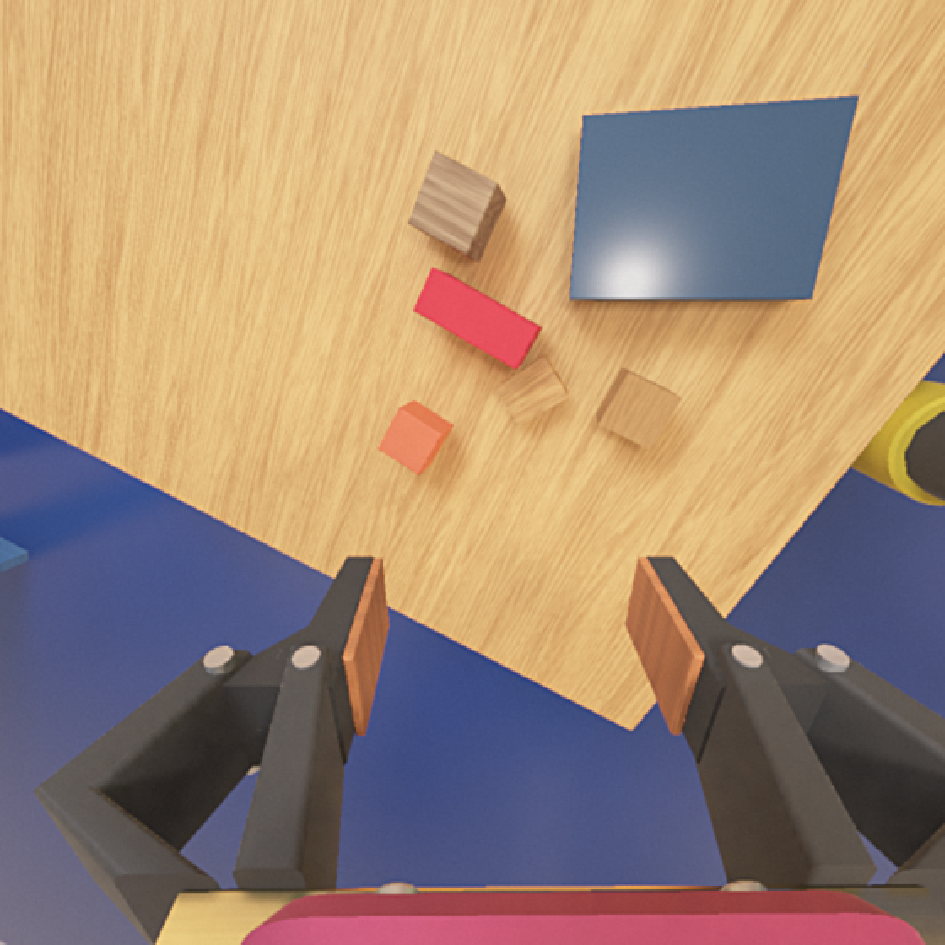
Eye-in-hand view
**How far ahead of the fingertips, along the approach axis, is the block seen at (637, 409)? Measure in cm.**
around 24.7cm

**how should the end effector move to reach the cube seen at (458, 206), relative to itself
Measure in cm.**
left 1.8cm / up 11.1cm / forward 28.8cm

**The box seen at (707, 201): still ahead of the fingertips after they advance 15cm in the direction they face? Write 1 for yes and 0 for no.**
1

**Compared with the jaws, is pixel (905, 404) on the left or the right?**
right

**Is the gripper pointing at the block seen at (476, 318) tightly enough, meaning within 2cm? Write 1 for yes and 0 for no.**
0

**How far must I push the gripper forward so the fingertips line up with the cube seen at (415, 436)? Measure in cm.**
around 28.1cm

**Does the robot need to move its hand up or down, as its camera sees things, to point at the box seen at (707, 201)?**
up

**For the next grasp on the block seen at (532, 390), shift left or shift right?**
right

